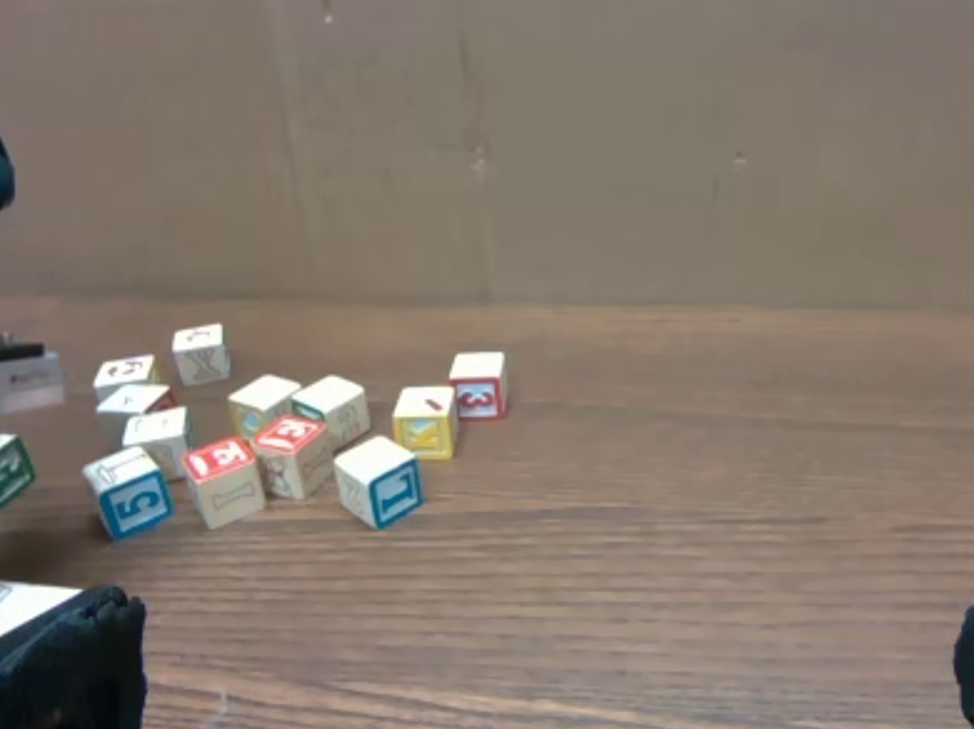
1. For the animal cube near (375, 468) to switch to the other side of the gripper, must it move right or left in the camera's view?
right
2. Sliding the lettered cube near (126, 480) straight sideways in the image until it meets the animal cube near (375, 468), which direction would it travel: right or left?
right
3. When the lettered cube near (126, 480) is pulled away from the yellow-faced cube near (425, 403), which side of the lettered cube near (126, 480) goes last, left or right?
right
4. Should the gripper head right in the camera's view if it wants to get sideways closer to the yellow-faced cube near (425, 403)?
no
